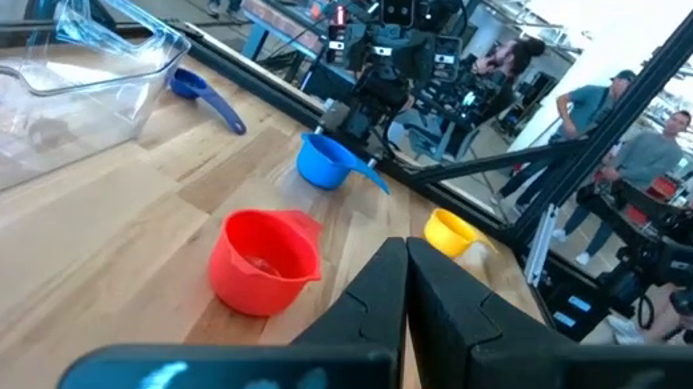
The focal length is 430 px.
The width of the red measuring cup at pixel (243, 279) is 8 centimetres.
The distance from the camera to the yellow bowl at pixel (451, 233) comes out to 60 centimetres.
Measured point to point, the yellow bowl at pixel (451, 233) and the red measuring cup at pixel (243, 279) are 36 centimetres apart.
